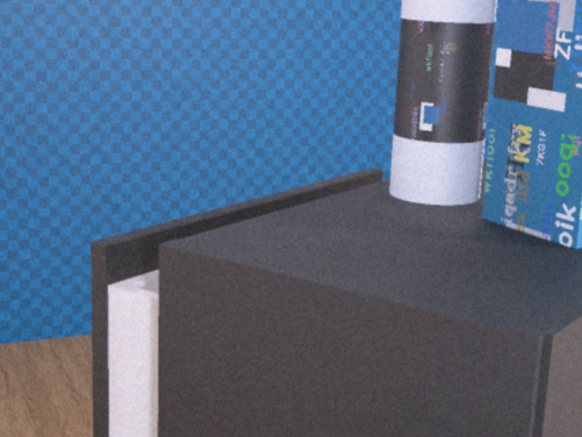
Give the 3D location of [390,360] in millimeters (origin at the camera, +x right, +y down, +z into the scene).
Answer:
(46, 66, 479)

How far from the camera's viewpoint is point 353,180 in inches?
32.35

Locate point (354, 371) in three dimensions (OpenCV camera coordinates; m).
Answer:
(0.030, 0.072, 0.492)

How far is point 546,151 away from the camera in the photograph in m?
0.59

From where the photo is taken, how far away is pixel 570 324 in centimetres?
45.4

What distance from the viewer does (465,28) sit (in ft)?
2.11

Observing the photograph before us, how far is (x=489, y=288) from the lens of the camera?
1.635 ft

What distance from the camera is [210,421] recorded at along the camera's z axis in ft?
1.81

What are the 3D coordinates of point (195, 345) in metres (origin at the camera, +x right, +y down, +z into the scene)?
(-0.050, 0.067, 0.549)

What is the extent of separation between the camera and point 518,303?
0.48 m

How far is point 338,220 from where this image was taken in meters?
0.62

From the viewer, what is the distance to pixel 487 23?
651 millimetres
